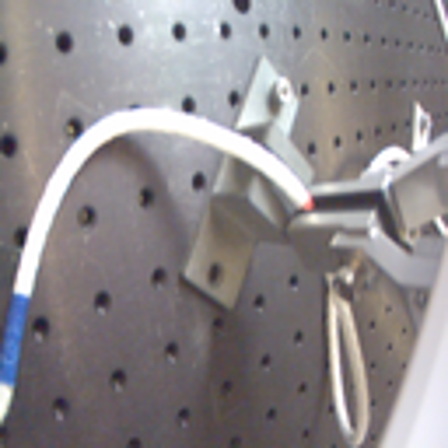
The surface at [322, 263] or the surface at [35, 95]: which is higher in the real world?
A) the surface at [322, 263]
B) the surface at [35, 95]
A
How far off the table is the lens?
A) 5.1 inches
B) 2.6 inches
A
